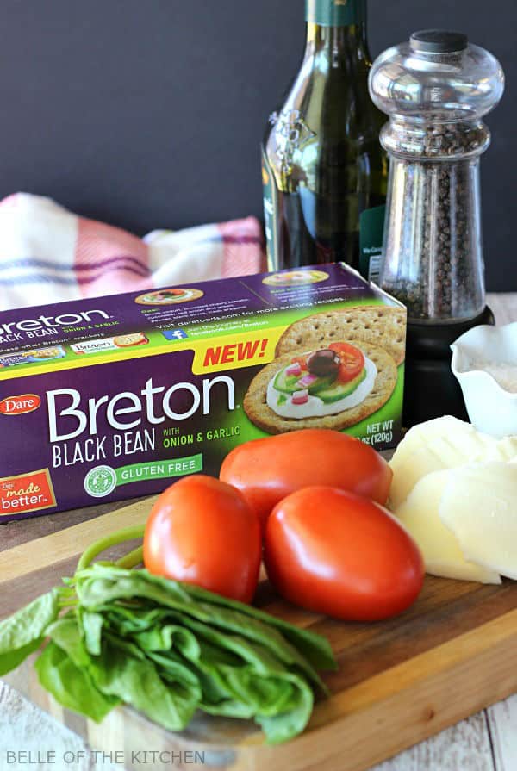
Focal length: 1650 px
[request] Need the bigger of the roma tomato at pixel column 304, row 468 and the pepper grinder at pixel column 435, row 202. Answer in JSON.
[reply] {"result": "pepper grinder"}
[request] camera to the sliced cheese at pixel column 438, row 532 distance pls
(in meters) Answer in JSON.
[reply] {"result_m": 0.668}
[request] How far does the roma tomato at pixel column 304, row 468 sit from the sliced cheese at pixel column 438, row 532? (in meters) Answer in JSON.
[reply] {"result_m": 0.060}
